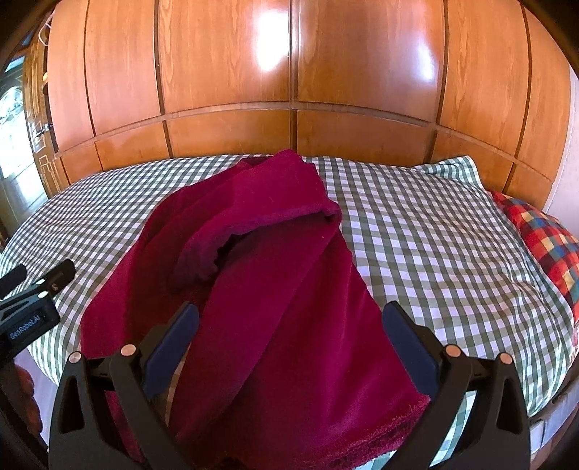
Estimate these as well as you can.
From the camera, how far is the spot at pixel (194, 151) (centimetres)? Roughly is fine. 61 cm
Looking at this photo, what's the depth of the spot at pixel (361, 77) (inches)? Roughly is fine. 16 in
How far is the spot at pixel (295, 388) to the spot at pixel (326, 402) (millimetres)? 31 mm
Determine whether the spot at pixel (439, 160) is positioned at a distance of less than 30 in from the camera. yes
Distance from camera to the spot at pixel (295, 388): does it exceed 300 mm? no
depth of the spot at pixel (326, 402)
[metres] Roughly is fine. 0.16 m
